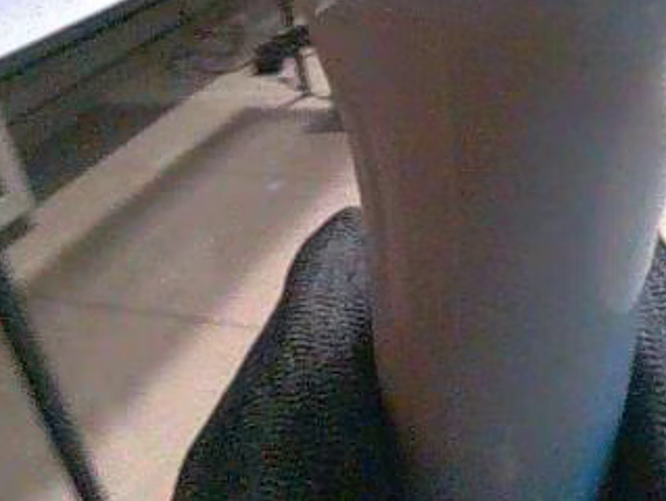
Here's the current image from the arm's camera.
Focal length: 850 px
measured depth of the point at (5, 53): 775 mm
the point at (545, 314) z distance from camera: 55 mm
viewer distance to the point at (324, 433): 62 mm
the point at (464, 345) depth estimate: 57 mm
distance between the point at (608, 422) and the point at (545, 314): 12 mm
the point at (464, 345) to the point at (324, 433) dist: 13 mm
